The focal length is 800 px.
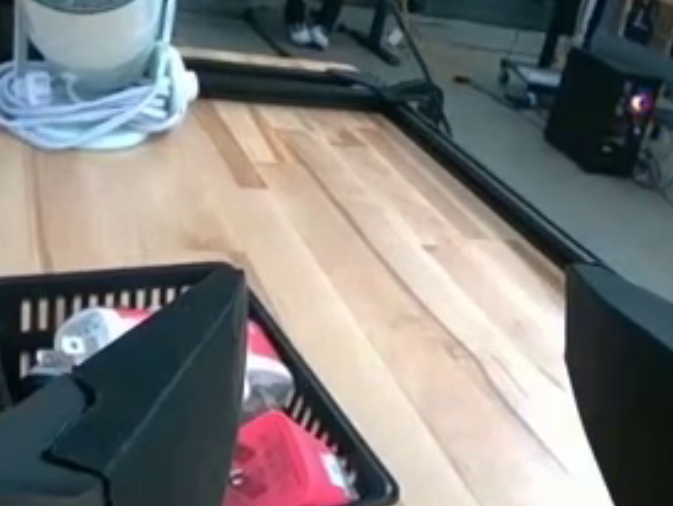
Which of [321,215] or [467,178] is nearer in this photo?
[321,215]

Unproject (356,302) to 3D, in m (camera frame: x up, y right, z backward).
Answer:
(-0.028, 0.012, -0.481)

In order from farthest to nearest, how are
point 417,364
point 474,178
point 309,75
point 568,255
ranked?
point 309,75 → point 474,178 → point 568,255 → point 417,364

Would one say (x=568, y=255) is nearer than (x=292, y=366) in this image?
No

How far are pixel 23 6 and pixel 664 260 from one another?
8.129 ft

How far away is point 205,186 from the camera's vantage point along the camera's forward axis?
1.918ft

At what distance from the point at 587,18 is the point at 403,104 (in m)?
3.004

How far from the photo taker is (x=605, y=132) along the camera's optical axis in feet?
10.727

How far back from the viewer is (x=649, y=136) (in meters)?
3.312

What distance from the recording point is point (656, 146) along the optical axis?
336.9cm

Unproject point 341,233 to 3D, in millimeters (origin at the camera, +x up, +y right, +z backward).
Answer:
(15, 4, -561)

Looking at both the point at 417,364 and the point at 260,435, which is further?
the point at 417,364

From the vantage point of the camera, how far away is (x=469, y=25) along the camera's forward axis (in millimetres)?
4405

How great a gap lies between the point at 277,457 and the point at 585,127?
10.954 ft

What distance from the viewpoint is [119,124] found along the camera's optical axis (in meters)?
0.610

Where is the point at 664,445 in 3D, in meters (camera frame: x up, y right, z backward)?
(-0.019, 0.032, -0.080)

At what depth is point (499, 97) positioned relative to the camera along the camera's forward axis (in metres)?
4.079

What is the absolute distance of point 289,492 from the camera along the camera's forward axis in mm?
259

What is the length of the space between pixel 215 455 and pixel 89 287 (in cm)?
27.5

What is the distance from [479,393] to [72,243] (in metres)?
0.248

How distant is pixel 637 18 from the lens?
11.143 feet

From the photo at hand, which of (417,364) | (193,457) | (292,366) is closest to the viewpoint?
(193,457)

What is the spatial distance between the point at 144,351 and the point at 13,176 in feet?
1.647
